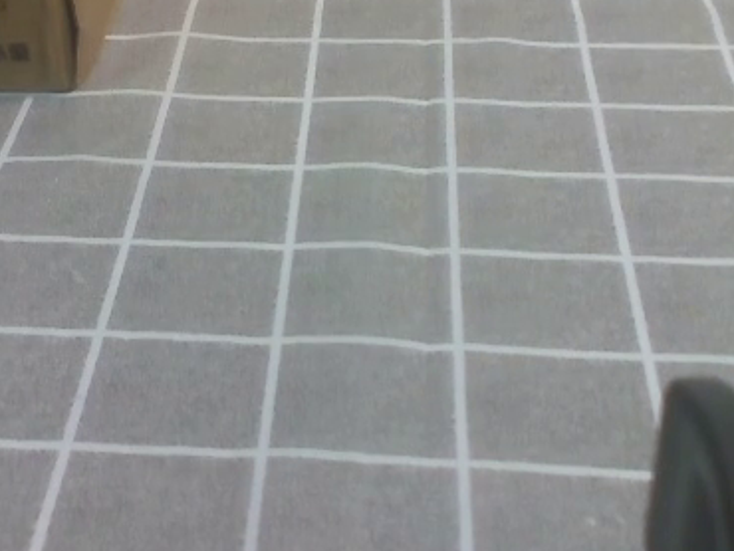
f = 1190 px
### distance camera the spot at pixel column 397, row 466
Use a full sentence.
From the lens, the spot at pixel column 397, row 466 is about 287 millimeters away.

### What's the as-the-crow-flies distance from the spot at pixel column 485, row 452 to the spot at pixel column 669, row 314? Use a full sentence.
A string stretched from the spot at pixel column 485, row 452 to the spot at pixel column 669, row 314 would measure 73 millimeters.

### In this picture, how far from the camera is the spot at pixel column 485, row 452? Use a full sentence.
The range from the camera to the spot at pixel column 485, row 452 is 291 millimeters.

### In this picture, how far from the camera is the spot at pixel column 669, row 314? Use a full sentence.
Along the camera's viewing axis, the spot at pixel column 669, row 314 is 330 millimeters out.

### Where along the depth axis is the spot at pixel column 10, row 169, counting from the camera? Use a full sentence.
In this image, the depth of the spot at pixel column 10, row 169 is roughly 372 millimeters.

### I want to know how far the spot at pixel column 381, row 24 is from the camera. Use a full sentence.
Seen from the camera, the spot at pixel column 381, row 24 lies at a depth of 446 millimeters.

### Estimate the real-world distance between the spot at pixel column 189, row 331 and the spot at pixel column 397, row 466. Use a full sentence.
The 3D distance between the spot at pixel column 189, row 331 and the spot at pixel column 397, row 466 comes to 70 millimeters.

